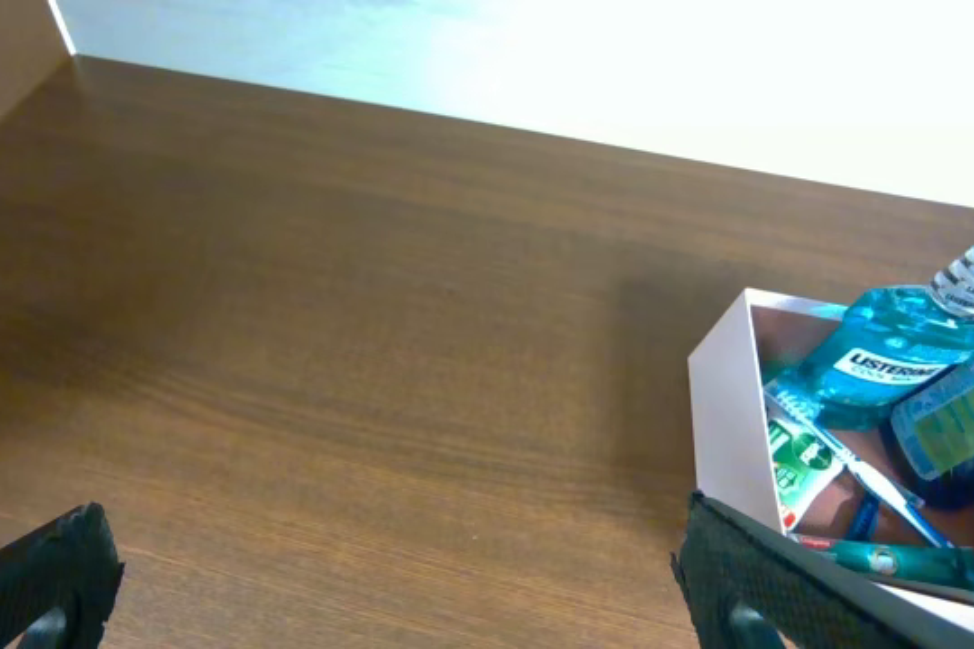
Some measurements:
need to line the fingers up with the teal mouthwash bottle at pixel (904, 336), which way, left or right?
right
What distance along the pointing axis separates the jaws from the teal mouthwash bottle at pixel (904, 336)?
24.1 cm
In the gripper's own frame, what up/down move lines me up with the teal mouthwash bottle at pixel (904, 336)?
down: 8.7 cm
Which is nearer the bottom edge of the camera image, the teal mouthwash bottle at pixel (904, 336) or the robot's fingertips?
the robot's fingertips
